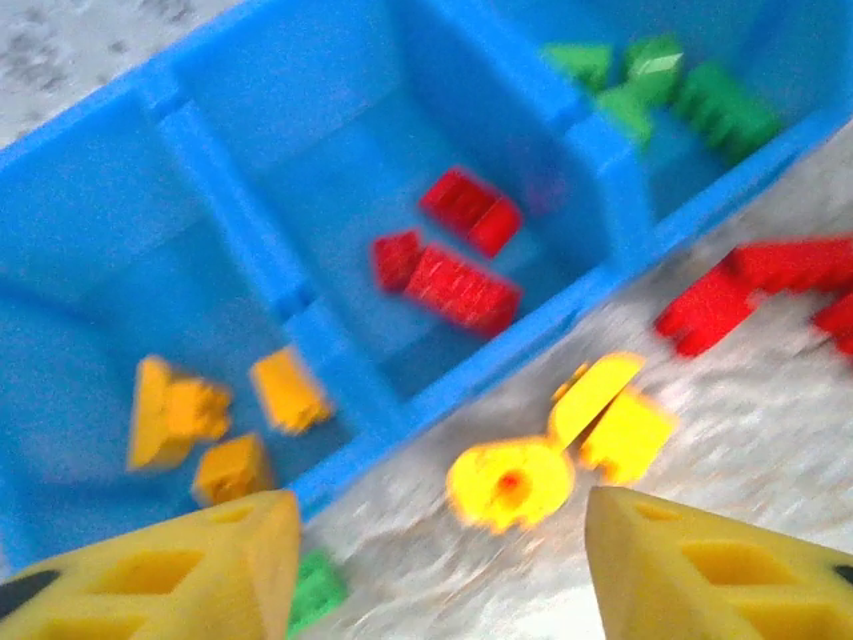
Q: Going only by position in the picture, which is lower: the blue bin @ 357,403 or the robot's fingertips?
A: the robot's fingertips
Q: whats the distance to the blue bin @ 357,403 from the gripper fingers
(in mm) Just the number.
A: 144
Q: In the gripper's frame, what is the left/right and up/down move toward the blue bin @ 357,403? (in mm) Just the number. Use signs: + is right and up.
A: [-36, -62]
